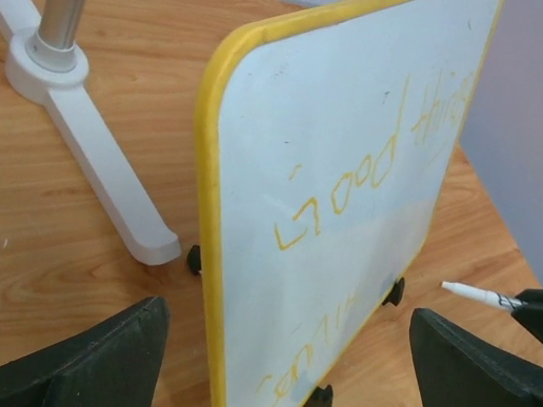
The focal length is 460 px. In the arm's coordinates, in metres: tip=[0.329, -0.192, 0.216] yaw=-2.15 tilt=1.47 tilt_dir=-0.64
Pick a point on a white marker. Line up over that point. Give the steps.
White marker: pixel (496, 300)
Going straight down, the gripper lands at: (207, 370)
Gap right in the image ≈ 0.187 m
Gap up in the image ≈ 0.078 m
Image right, in the arm's axes = (cos(yaw), sin(yaw)) = (cos(-2.15), sin(-2.15)) = (-0.547, -0.837)
Image up, in the arm's axes = (-sin(yaw), cos(yaw)) = (0.837, -0.547)
Move = gap right · image right + gap up · image up = 0.187 · (-0.547, -0.837) + 0.078 · (0.837, -0.547) = (-0.037, -0.199) m
Goal = tip + move = (0.329, -0.192) + (-0.037, -0.199) = (0.292, -0.391) m
Distance to move = √((-0.037)² + (-0.199)²) = 0.202 m
Lined up to begin with (within 0.02 m)? 0.202 ≥ 0.02, so no
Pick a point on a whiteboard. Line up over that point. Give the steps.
Whiteboard: pixel (341, 79)
Going straight down, the gripper lands at: (207, 370)
Gap right in the image ≈ 0.009 m
Gap up in the image ≈ 0.100 m
Image right, in the arm's axes = (cos(yaw), sin(yaw)) = (cos(-2.15), sin(-2.15)) = (-0.547, -0.837)
Image up, in the arm's axes = (-sin(yaw), cos(yaw)) = (0.837, -0.547)
Move = gap right · image right + gap up · image up = 0.009 · (-0.547, -0.837) + 0.100 · (0.837, -0.547) = (0.079, -0.062) m
Goal = tip + move = (0.329, -0.192) + (0.079, -0.062) = (0.408, -0.254) m
Distance to move = √(0.079² + (-0.062)²) = 0.100 m
Lined up to begin with (within 0.02 m)? 0.100 ≥ 0.02, so no
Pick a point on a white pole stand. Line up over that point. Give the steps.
White pole stand: pixel (46, 63)
Going straight down, the gripper lands at: (207, 370)
Gap right in the image ≈ -0.124 m
Gap up in the image ≈ 0.238 m
Image right, in the arm's axes = (cos(yaw), sin(yaw)) = (cos(-2.15), sin(-2.15)) = (-0.547, -0.837)
Image up, in the arm's axes = (-sin(yaw), cos(yaw)) = (0.837, -0.547)
Move = gap right · image right + gap up · image up = -0.124 · (-0.547, -0.837) + 0.238 · (0.837, -0.547) = (0.267, -0.026) m
Goal = tip + move = (0.329, -0.192) + (0.267, -0.026) = (0.596, -0.218) m
Distance to move = √(0.267² + (-0.026)²) = 0.268 m
Lined up to begin with (within 0.02 m)? 0.268 ≥ 0.02, so no
